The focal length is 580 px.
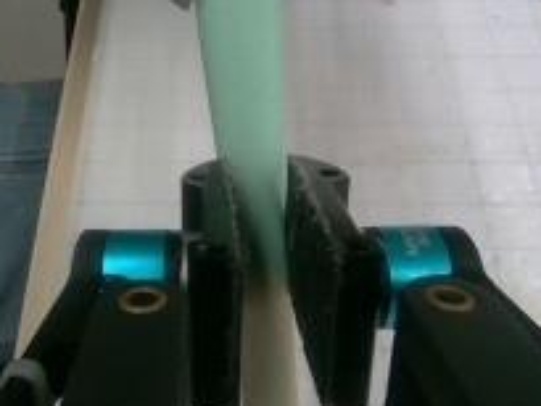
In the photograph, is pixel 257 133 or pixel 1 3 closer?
pixel 257 133

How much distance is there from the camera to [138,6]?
0.291 meters

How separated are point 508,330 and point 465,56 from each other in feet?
0.789

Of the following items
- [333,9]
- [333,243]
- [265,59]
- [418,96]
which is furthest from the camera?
[333,9]

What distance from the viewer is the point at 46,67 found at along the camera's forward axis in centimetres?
109.7

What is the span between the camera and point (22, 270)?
1.070 feet

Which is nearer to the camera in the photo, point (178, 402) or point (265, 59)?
point (178, 402)

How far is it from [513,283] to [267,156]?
164mm

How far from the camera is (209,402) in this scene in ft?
0.271

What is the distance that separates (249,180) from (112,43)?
0.694 feet

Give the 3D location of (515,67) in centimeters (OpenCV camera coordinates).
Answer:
(11.3, -6.4, 28.0)

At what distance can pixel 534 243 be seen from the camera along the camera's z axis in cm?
23.7

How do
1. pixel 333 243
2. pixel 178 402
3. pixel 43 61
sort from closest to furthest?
pixel 178 402
pixel 333 243
pixel 43 61

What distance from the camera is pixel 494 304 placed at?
71mm

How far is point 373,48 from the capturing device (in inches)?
11.11

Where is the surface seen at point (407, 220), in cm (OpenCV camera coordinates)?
(5.4, 0.7, 23.9)

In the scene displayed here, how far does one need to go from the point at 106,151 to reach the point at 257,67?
166mm

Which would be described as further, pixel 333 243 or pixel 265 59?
pixel 265 59

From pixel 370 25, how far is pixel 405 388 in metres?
0.246

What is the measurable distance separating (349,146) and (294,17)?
0.081 metres

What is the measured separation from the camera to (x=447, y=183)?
9.78 inches

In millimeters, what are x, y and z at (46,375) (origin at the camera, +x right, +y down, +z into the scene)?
(-26, 20, 64)

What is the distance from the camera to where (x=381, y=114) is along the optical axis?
0.264m
